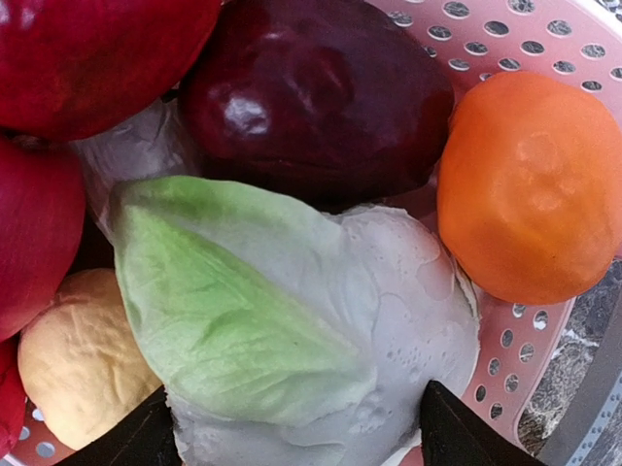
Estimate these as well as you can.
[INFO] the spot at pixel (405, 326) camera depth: 8.4 cm
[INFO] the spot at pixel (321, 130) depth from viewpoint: 7.9 cm
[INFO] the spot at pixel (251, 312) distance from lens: 6.7 cm
